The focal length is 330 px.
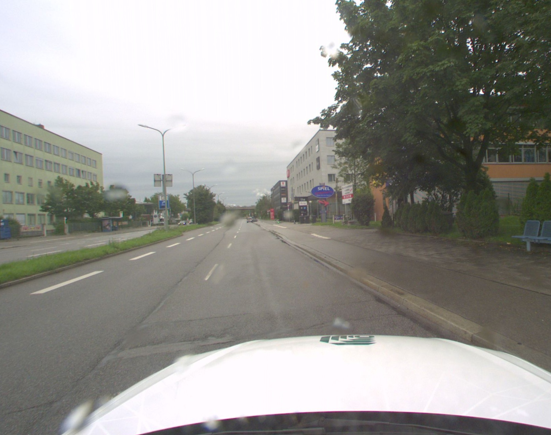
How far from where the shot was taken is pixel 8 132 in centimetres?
6110

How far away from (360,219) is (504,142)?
476 inches

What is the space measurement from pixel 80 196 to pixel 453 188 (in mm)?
54988

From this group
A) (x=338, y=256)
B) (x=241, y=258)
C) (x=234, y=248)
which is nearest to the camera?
(x=338, y=256)

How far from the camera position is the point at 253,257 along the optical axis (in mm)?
12952

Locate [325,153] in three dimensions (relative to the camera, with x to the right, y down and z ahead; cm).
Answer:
(883, -1070, 5584)

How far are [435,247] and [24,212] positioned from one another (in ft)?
230

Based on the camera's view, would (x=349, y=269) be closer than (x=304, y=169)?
Yes

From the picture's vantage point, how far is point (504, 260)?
6964 mm

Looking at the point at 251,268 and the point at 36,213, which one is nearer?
the point at 251,268

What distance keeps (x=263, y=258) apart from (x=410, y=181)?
30.4 ft

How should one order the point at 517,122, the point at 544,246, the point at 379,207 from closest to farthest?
the point at 544,246, the point at 517,122, the point at 379,207

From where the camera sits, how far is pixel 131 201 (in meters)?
82.5

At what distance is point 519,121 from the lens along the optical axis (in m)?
8.02

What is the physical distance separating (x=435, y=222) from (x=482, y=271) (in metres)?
6.52

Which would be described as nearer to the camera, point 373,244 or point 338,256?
point 338,256

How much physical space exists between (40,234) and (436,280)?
53187 mm

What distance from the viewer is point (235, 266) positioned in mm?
10905

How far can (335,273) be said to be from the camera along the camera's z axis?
333 inches

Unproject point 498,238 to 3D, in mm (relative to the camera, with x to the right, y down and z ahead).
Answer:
(6913, 676, 9163)

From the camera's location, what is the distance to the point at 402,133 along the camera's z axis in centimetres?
1234

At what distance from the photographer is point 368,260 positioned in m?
9.32

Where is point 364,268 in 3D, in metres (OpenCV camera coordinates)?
(2.25, 1.26, 7.97)
